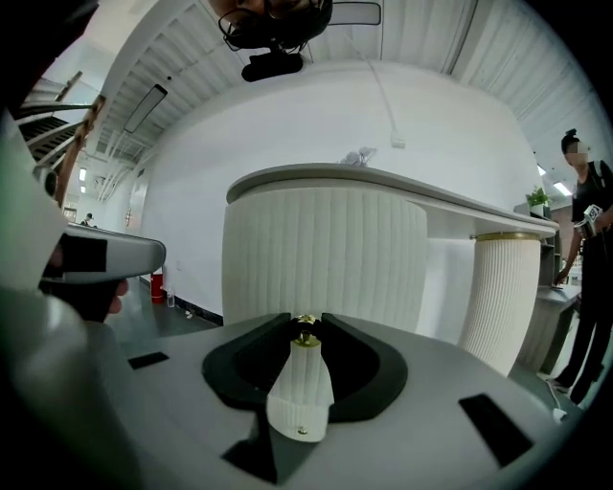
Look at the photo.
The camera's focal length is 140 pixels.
farther from camera: the point at (334, 138) than the point at (421, 166)?
[a] No
[b] Yes

[b] Yes

Say the depth of the point at (297, 158).
[a] 44.9 centimeters
[b] 86.2 centimeters
[c] 316.7 centimeters
[d] 165.2 centimeters

[b] 86.2 centimeters

The point at (371, 169) or the point at (219, 167), farther from camera?
[a] the point at (219, 167)
[b] the point at (371, 169)

[a] the point at (219, 167)

Which of the point at (356, 174) and the point at (196, 207) is at the greater distance from the camera?
[a] the point at (196, 207)
[b] the point at (356, 174)

[a] the point at (196, 207)

